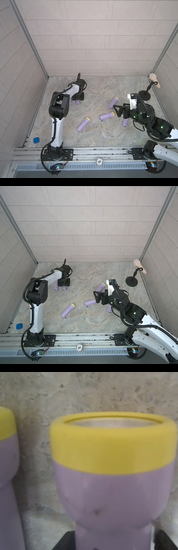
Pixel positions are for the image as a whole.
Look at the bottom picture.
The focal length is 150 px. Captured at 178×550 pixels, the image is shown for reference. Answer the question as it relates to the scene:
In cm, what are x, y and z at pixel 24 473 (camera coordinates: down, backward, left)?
(0.7, -10.5, 3.8)

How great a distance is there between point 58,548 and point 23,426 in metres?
0.06

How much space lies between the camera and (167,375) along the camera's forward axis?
0.205ft

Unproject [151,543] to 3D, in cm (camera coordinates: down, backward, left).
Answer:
(4.6, -9.0, -3.8)

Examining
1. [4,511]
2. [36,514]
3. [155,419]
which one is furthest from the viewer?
[36,514]

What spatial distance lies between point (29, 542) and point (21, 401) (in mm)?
91

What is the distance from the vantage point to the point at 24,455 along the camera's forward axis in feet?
0.33

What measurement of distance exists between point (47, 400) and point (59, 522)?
7.2 centimetres

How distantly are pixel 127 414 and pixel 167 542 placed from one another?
0.206ft

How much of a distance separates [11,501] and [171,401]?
0.316 feet

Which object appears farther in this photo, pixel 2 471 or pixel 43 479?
pixel 43 479

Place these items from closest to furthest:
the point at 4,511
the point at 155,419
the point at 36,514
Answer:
the point at 155,419 → the point at 4,511 → the point at 36,514

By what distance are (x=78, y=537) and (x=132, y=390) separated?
2.63 inches

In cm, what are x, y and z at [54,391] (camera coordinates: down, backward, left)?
(-3.4, -8.2, 1.7)

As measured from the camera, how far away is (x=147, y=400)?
0.225 feet

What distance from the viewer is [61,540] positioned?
8.5 centimetres

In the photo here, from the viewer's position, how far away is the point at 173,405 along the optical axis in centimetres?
6.6

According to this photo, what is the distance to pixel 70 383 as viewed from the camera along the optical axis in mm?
78

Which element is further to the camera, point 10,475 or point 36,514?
point 36,514

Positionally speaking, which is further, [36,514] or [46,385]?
[36,514]

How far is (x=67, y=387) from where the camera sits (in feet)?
0.26

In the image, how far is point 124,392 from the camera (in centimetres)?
7.1

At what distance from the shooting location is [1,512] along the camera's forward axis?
88mm
